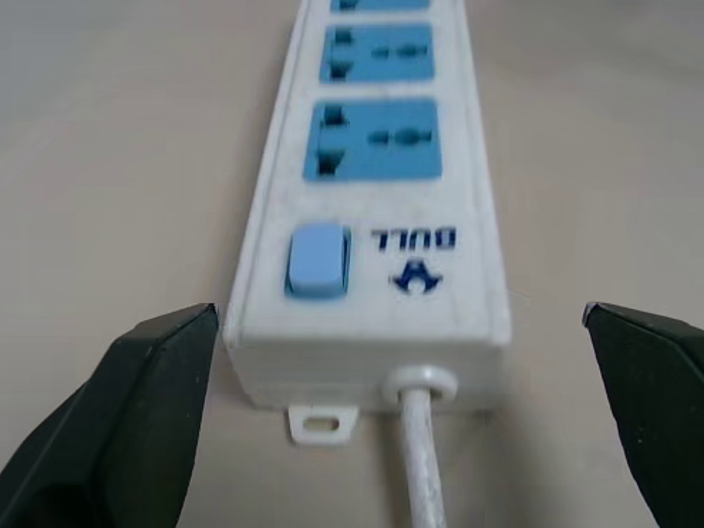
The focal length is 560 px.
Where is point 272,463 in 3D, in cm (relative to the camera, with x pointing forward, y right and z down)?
(12.4, -1.8, 4.5)

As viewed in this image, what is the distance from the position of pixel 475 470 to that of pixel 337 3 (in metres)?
0.15

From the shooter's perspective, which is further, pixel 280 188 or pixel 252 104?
pixel 252 104

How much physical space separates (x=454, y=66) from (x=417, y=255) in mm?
69

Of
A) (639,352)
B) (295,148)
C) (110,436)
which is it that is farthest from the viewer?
(295,148)

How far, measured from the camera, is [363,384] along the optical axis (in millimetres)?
117

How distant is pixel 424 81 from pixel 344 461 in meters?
0.10

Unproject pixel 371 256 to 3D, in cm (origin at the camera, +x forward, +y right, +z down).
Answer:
(11.5, 0.4, -0.1)

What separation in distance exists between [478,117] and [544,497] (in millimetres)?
90

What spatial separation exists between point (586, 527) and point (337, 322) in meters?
0.07

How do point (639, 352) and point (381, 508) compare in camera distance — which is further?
point (381, 508)

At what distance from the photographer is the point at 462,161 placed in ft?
0.43

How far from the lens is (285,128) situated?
0.14m

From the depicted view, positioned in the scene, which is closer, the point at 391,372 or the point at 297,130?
the point at 391,372

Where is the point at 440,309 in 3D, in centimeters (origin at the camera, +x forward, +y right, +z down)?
(10.6, 1.7, 0.9)

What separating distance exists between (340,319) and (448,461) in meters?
0.04

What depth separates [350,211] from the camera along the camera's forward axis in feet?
0.41

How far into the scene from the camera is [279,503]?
11.8cm

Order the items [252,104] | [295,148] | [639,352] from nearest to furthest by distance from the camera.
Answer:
[639,352], [295,148], [252,104]

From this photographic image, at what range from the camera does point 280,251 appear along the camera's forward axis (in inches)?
4.64

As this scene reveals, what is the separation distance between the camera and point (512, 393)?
0.13 metres

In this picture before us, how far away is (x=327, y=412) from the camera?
0.410 feet

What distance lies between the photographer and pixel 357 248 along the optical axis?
4.60 inches
